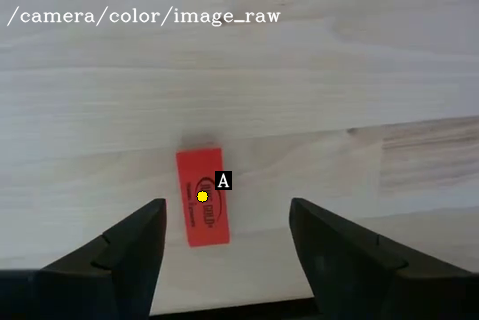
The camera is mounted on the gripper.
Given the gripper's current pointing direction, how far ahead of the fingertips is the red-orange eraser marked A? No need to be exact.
0.02 m
